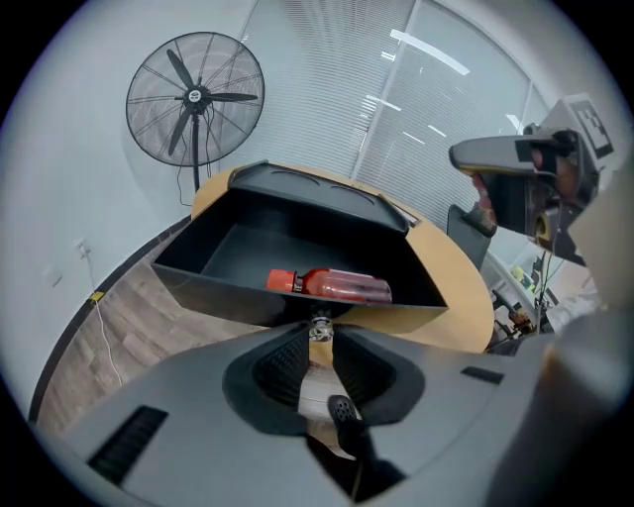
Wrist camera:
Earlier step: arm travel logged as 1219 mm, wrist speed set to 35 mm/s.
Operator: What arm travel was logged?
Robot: The logged arm travel was 1219 mm.
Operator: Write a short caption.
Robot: A gripper reaches the front of an open container on a round table.
Operator: distance the point seen at (319,324) and the open black box seen at (229,298)
Robot: Close to 6.8 centimeters.
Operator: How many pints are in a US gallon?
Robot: There are 8 US pints in a US gallon.
Operator: How much farther from the viewer is point (404,327) than the point seen at (319,324)?
Robot: Point (404,327) is farther by 2.4 centimeters.
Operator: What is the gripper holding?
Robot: The gripper doesn't appear to be holding a loose object, though its jaws are right by the front of the black box.
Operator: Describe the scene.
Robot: A fisheye view shows a round wooden table in a room with pale walls, window blinds and a wood-look floor. An open black box lies on the table with a red-capped bottle inside. A large black fan stands behind it, and more equipment is visible on the right.
Operator: What's the distance to the open black box seen at (229,298) from the camera position?
Robot: Maybe 9.6 centimeters.
